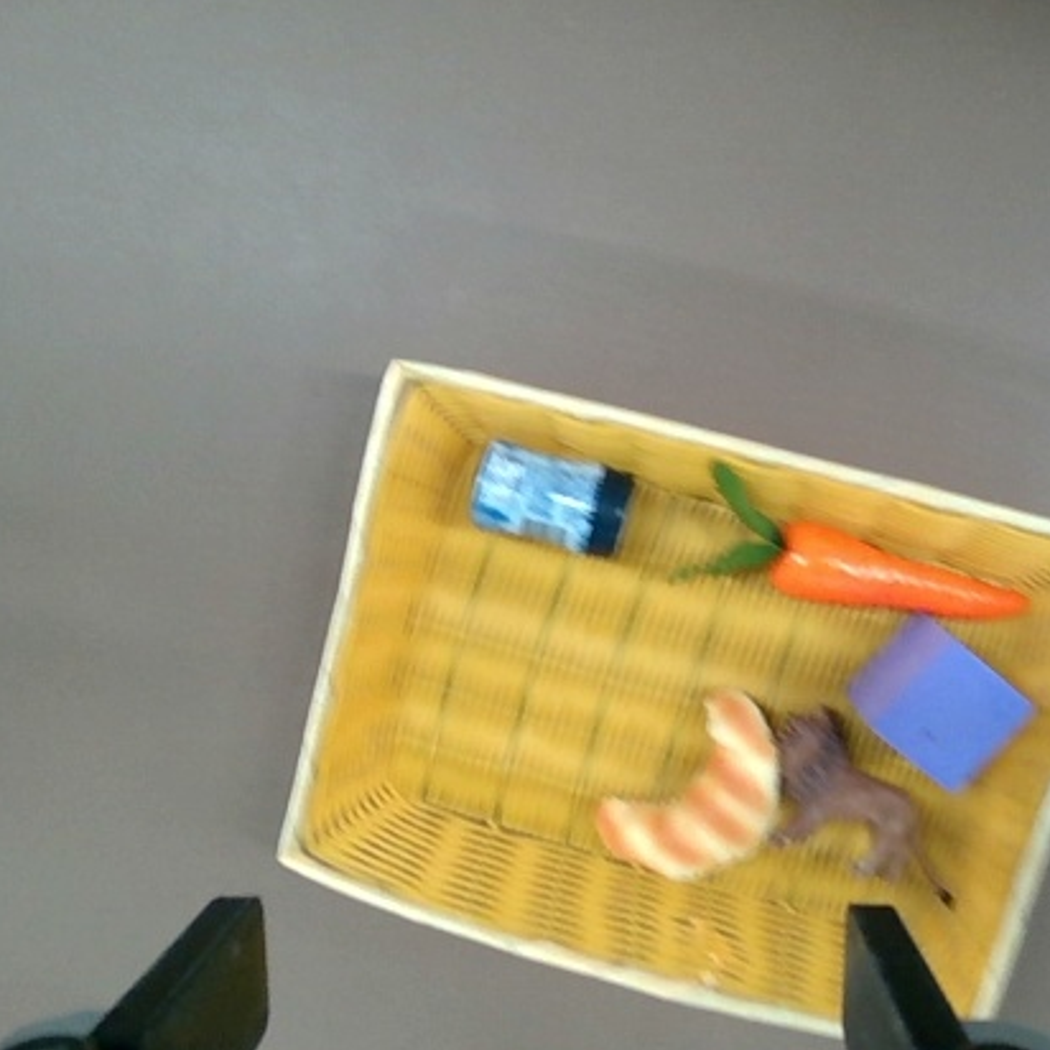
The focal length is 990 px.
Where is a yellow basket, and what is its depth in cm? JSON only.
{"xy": [508, 684], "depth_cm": 56.8}
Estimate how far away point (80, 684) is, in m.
0.584
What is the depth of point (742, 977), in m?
0.533
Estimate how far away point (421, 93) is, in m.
0.528
